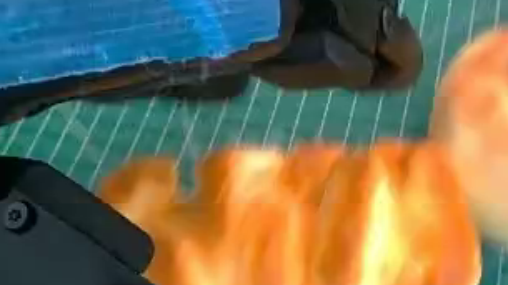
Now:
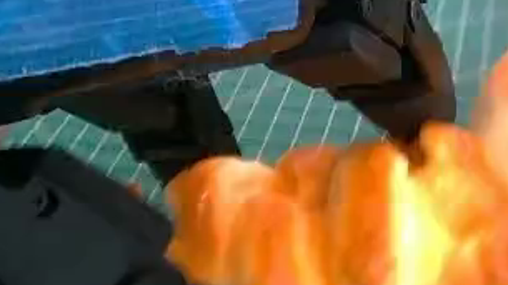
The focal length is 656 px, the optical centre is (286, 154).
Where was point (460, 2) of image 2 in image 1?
out of view
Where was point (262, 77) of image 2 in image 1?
hidden
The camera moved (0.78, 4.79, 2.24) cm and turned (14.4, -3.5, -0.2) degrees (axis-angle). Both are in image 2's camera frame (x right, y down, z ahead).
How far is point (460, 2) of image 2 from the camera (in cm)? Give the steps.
Same point in image 1: out of view, so can't triangulate
Depth ≈ 26.1 cm
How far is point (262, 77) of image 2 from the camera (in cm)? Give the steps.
Same point in image 1: hidden, so can't triangulate
Depth ≈ 24.3 cm
